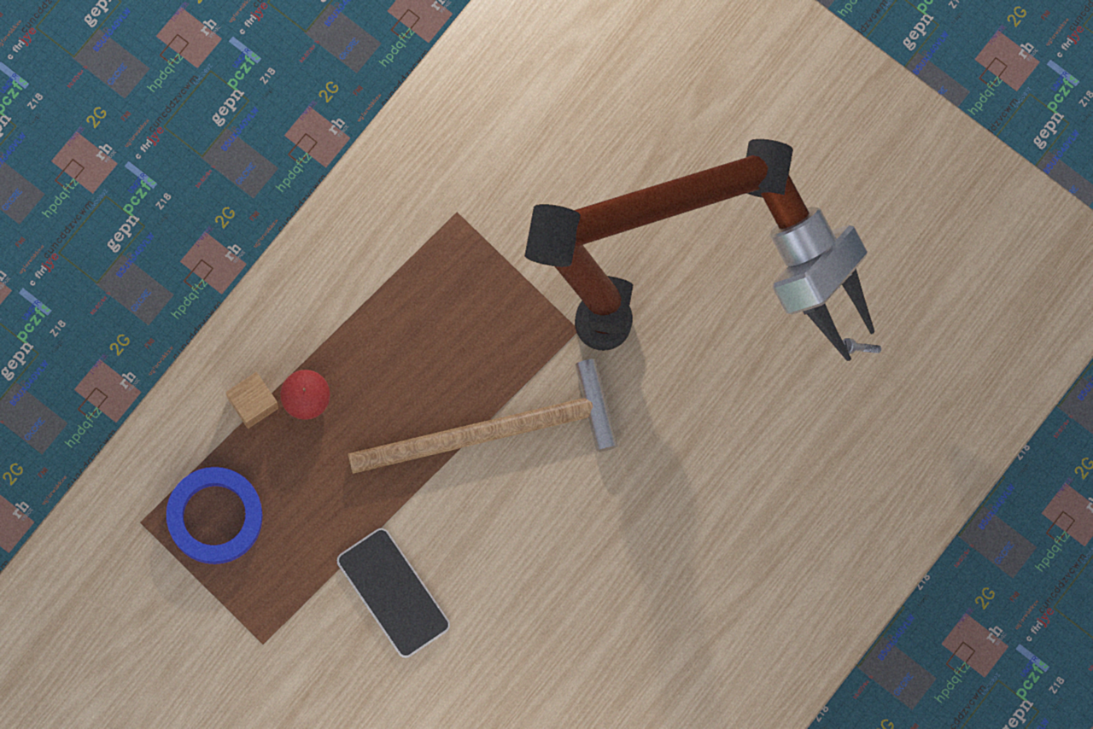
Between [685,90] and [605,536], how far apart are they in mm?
567

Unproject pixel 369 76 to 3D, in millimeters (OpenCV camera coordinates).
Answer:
(-250, -407, 5391)

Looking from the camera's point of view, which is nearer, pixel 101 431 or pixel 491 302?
pixel 491 302

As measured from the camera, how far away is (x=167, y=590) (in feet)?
15.03

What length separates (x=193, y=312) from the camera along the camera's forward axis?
5319 mm

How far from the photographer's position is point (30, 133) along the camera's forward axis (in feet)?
17.59

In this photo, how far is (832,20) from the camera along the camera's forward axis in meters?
4.74

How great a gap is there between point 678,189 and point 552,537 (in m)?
0.50

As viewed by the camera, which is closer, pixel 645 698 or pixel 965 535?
pixel 645 698

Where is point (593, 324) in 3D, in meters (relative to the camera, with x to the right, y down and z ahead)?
(0.056, -0.047, 4.534)

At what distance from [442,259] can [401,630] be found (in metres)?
0.46

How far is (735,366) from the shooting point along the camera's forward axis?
465.3 cm

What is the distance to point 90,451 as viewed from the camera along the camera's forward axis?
17.315ft

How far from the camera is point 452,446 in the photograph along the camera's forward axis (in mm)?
4600

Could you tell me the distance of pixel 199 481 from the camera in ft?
15.03

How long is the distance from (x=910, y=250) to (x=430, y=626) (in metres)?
0.75

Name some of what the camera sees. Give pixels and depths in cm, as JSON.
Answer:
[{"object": "phone", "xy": [393, 592], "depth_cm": 457.8}, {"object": "hammer", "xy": [505, 427], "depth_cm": 460.3}]

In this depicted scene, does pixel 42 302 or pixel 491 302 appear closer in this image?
pixel 491 302
